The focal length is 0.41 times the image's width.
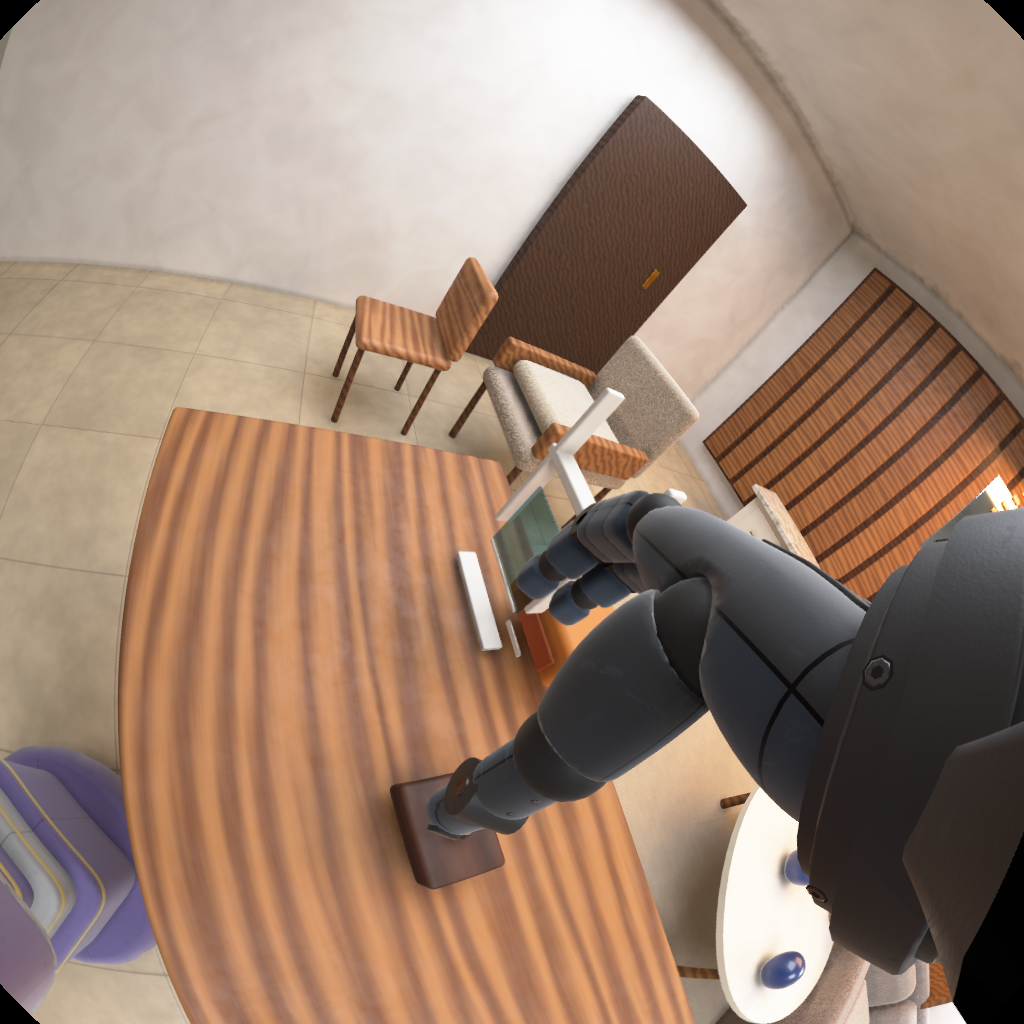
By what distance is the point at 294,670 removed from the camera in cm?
44.9

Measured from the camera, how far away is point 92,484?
95.4cm

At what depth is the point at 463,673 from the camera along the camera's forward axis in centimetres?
58.1

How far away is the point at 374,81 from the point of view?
4.206ft

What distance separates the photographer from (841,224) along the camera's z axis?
2521mm

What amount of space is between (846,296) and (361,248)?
13.953ft

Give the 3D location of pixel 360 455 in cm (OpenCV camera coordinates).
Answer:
(-27.5, -10.3, 72.5)

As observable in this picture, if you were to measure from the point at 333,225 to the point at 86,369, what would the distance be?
1.606 meters

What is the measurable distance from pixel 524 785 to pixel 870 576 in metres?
3.847

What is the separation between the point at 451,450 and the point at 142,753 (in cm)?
196.0

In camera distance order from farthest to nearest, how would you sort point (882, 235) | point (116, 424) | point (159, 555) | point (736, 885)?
point (882, 235)
point (116, 424)
point (736, 885)
point (159, 555)

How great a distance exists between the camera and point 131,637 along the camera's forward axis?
339 mm

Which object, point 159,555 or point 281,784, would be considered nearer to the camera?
point 281,784

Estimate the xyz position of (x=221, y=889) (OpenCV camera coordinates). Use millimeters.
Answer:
(-306, 397, 234)

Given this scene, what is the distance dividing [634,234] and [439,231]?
1321 millimetres

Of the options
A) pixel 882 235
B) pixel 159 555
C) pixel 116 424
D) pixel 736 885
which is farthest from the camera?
pixel 882 235

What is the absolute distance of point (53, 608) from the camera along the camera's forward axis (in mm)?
687

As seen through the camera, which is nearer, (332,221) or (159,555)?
(159,555)

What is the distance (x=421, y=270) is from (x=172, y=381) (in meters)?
1.705

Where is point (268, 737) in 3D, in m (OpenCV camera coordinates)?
(-0.282, 0.261, 0.380)

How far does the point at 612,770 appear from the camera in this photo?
6.9 cm

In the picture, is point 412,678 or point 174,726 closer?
point 174,726

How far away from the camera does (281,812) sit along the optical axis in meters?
0.333
